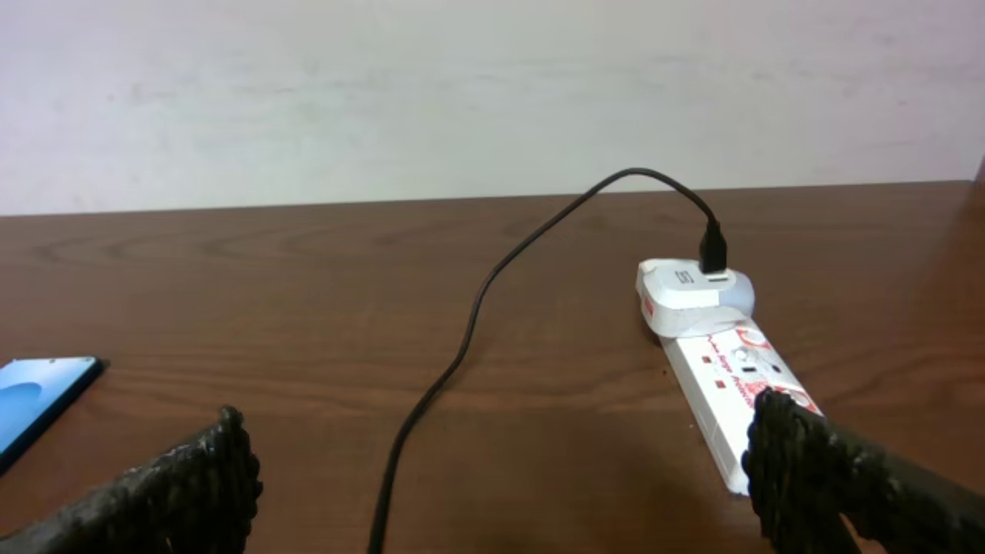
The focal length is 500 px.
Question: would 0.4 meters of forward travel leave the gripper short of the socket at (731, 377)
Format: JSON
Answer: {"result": false}

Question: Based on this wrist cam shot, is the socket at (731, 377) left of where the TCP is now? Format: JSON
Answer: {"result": false}

